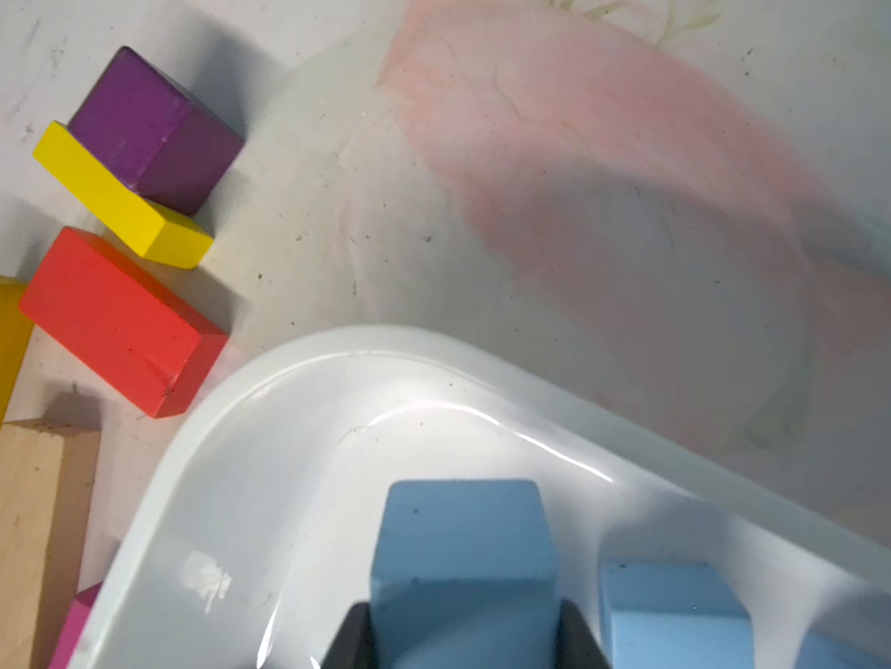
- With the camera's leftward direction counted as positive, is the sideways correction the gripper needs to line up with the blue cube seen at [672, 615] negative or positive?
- negative
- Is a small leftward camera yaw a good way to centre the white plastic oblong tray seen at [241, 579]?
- yes
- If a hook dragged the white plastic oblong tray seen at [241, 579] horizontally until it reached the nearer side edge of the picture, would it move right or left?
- left
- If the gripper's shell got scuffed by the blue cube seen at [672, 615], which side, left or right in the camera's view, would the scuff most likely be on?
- right
